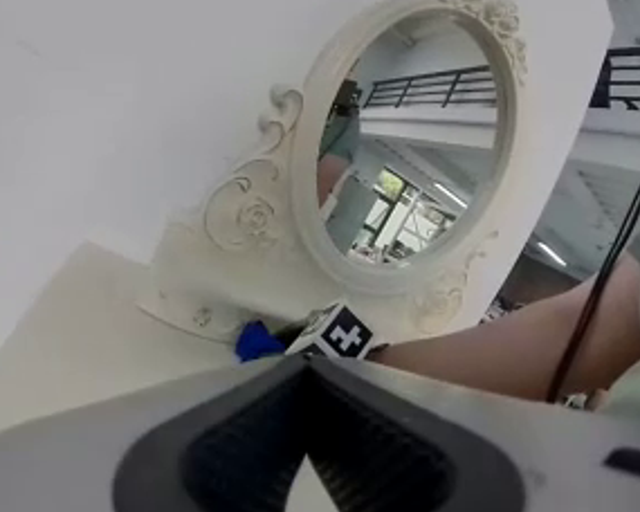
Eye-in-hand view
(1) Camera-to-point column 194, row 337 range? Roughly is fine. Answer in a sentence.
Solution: From where the picture was taken, point column 194, row 337 is about 20 in away.
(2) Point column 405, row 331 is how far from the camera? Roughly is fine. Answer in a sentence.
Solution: Point column 405, row 331 lies at roughly 32 in from the camera.
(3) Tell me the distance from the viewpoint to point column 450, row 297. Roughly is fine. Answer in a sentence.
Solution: The camera sees point column 450, row 297 at a depth of 33 in.
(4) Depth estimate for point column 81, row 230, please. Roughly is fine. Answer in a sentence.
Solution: Point column 81, row 230 is at a depth of 21 in.
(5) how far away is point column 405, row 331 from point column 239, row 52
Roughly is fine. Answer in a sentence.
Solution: Point column 239, row 52 and point column 405, row 331 sit about 28 in from each other.
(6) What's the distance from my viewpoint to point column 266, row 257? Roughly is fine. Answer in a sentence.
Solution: The camera sees point column 266, row 257 at a depth of 25 in.
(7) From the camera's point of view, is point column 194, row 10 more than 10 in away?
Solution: Yep.
